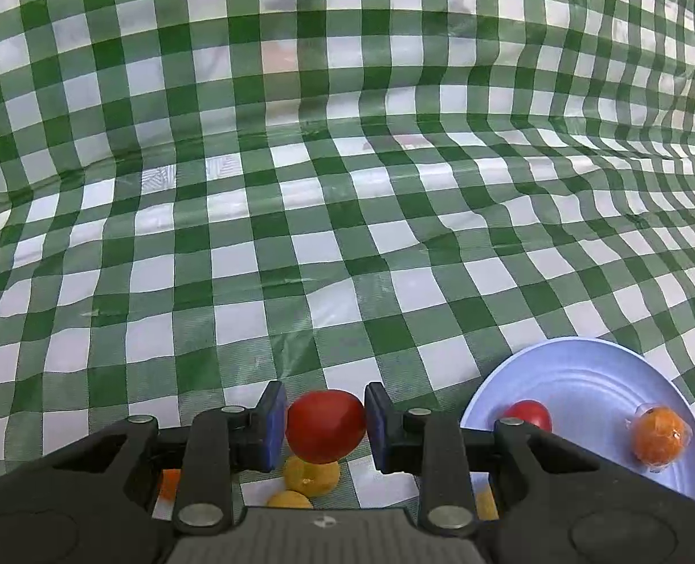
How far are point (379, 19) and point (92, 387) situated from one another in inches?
15.15

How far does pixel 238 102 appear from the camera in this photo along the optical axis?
356 mm

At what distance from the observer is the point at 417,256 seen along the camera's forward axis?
309mm

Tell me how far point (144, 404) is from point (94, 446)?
0.17 meters

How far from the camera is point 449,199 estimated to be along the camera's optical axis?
0.36 meters

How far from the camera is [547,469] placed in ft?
0.25

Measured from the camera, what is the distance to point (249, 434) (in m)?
0.10

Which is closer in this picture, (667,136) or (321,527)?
(321,527)

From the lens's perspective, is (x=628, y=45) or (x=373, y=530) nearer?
(x=373, y=530)

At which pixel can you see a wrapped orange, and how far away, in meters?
(659, 435), 0.195 meters

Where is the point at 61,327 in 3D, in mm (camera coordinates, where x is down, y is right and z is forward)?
(31, -198, 243)

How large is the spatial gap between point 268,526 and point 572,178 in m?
0.44

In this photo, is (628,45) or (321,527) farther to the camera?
(628,45)

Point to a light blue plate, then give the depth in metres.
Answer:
(568,382), 0.244 metres

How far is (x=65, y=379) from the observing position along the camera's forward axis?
0.721 feet

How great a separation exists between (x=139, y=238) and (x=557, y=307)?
1.070 feet

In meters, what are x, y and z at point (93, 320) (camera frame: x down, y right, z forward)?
(0.026, -0.173, 0.250)

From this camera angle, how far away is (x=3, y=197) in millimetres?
314

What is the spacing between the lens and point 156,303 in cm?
26.6

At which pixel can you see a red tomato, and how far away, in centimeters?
(326, 425), 13.8 centimeters
